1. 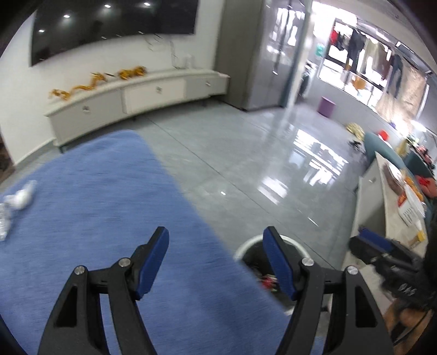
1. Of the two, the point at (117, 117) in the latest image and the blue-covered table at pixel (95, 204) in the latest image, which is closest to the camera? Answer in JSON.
{"answer": "blue-covered table at pixel (95, 204) in the latest image"}
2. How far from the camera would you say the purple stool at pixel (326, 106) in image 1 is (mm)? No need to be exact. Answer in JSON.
{"answer_mm": 2595}
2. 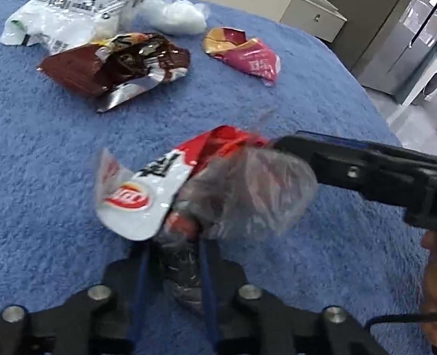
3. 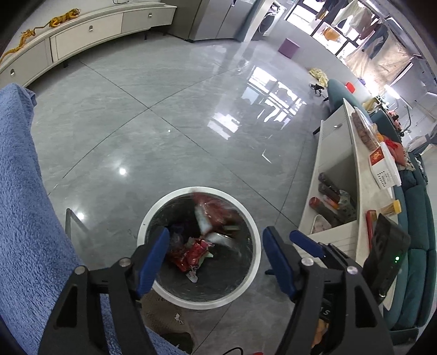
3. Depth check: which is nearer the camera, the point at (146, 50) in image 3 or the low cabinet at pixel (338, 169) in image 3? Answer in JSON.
{"answer": "low cabinet at pixel (338, 169) in image 3"}
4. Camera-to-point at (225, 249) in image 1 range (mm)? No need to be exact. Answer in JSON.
{"answer_mm": 204}
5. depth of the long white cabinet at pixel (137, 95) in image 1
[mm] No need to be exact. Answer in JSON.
{"answer_mm": 1111}
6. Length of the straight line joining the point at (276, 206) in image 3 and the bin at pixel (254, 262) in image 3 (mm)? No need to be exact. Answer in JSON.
{"answer_mm": 475}
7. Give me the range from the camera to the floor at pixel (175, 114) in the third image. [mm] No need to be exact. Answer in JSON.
{"answer_mm": 755}
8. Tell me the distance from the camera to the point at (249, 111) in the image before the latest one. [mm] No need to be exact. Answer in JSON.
{"answer_mm": 222}
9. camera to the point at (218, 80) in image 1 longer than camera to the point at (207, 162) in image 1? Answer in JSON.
{"answer": true}
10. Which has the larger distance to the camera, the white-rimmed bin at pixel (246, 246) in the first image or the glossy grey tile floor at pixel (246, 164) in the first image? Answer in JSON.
{"answer": "glossy grey tile floor"}
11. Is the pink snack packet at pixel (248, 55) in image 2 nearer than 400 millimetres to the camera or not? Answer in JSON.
{"answer": true}
